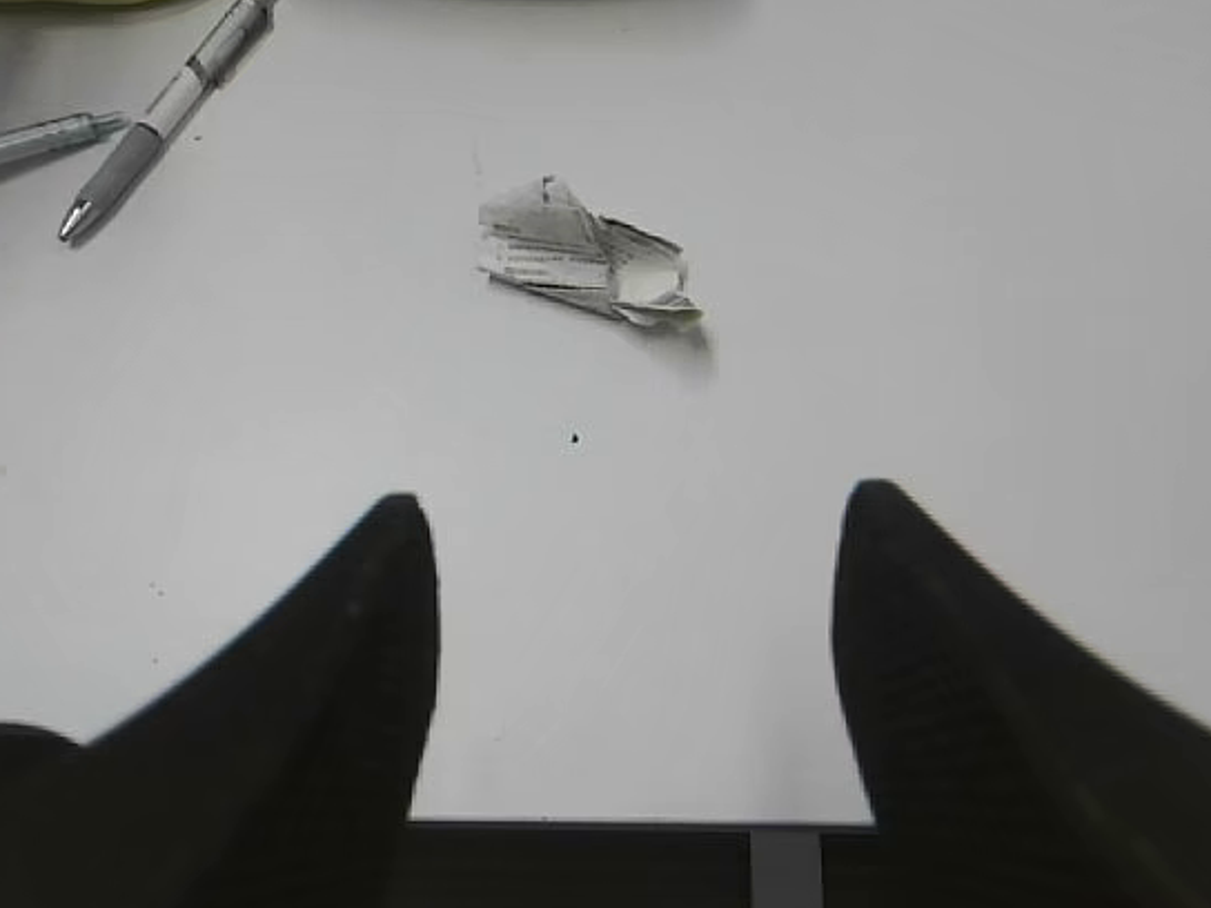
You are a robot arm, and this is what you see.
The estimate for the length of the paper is 3in.
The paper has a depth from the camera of 15in.
